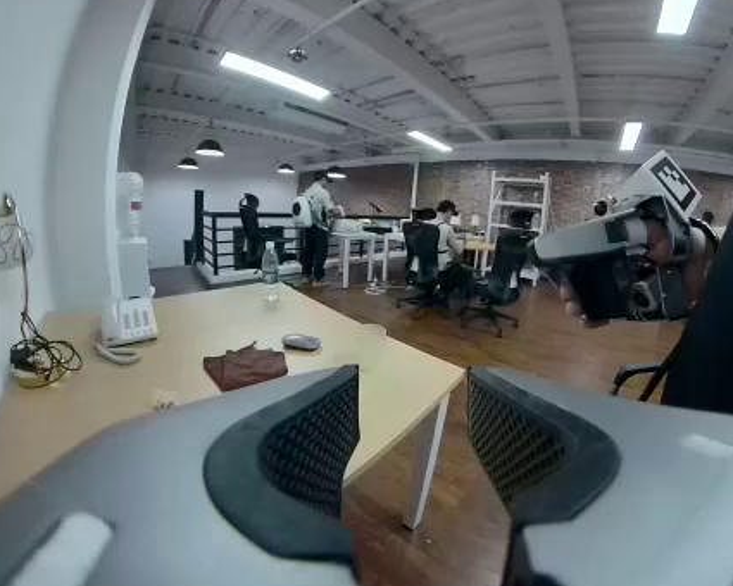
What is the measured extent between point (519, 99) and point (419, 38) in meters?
1.848

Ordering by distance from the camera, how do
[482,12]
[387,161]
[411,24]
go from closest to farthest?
1. [482,12]
2. [411,24]
3. [387,161]

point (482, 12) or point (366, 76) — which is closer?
point (482, 12)

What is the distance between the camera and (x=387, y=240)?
12.801ft

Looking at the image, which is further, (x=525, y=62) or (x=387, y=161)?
(x=387, y=161)

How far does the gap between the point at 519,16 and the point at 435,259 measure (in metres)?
2.473

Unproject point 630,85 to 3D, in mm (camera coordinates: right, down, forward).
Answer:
(3003, -2311, 1453)

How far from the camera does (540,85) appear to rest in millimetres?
2139

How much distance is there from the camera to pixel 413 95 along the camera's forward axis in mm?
3164

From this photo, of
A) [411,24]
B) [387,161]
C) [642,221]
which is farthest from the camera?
[387,161]

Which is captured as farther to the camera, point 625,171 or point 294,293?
point 625,171

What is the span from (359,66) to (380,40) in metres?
0.983

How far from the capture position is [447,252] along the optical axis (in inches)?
102.05

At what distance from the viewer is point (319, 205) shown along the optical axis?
3.380 metres

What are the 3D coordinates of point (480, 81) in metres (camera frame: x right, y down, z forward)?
(1.394, -2.686, 2.440)

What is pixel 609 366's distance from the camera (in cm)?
169.6

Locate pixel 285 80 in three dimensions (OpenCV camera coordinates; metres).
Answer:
(-0.876, -2.024, 2.020)

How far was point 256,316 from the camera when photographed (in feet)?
2.958

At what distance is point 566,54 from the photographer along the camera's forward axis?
1.213 metres

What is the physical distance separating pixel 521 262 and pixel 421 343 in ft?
4.021

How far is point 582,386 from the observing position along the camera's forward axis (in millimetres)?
1531

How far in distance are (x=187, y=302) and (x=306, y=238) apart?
274.3cm

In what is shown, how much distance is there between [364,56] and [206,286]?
3.526m
